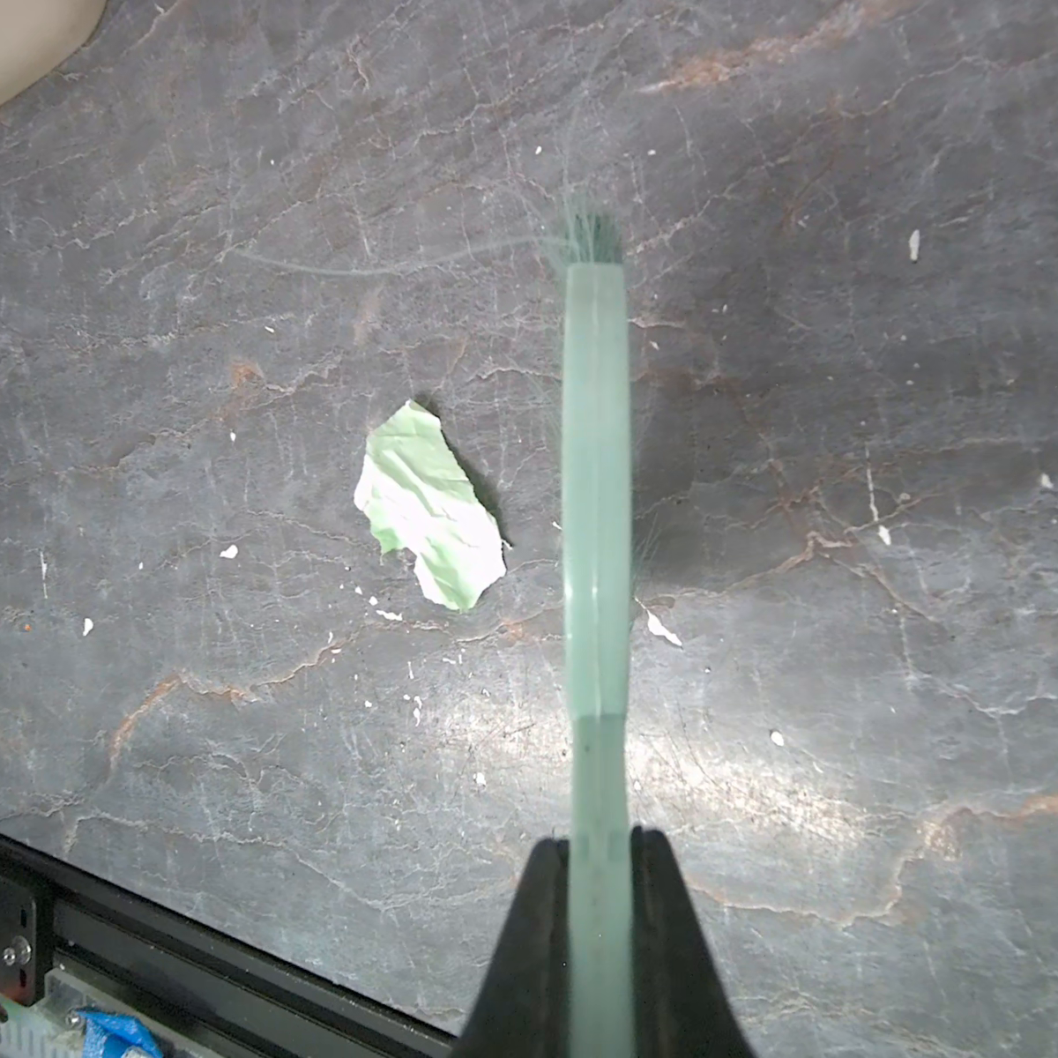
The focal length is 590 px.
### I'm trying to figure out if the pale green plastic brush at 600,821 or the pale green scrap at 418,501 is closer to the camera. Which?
pale green plastic brush

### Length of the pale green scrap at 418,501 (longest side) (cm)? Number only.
8.0

